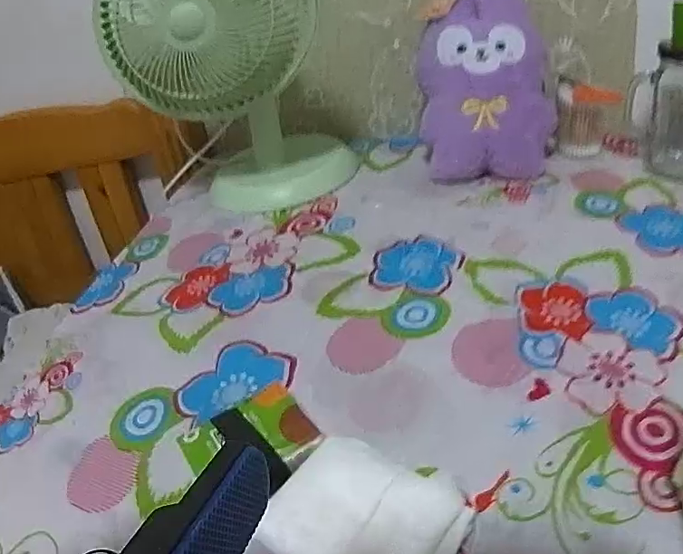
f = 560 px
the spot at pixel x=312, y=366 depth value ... 37 centimeters.
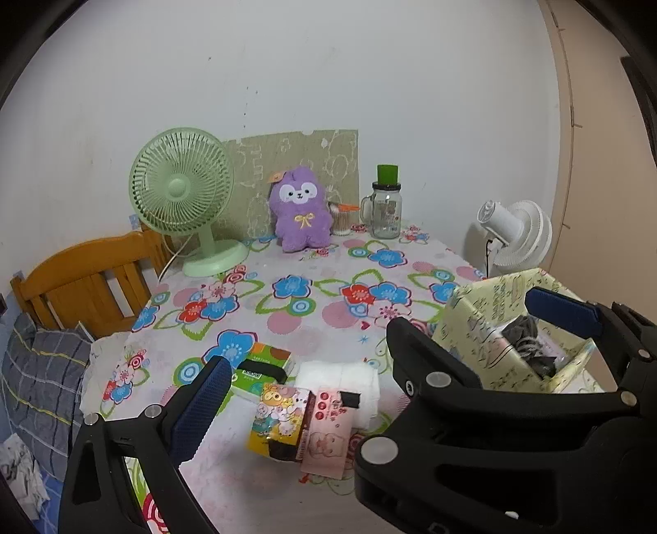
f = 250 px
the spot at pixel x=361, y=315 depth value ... 38 centimeters.
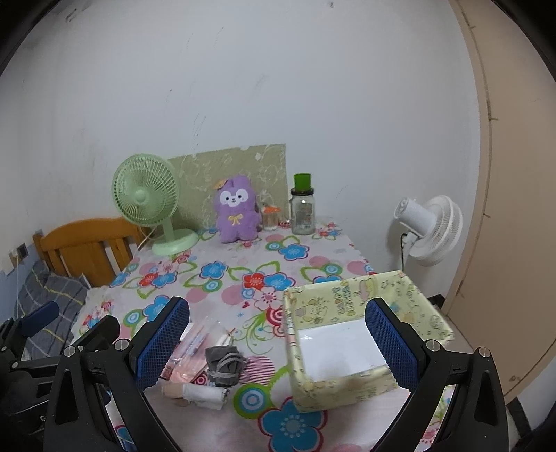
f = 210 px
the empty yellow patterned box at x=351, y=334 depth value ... 31 centimeters.
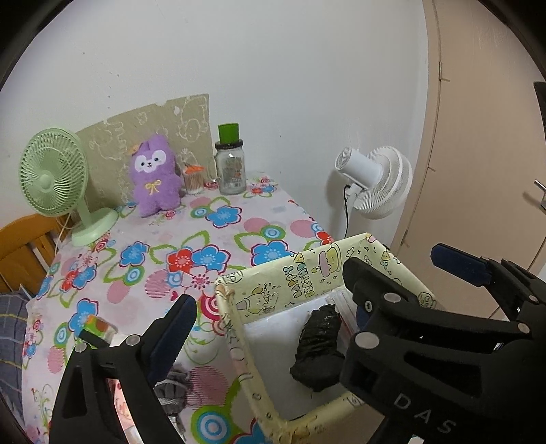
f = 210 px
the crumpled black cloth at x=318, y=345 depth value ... 20 centimeters.
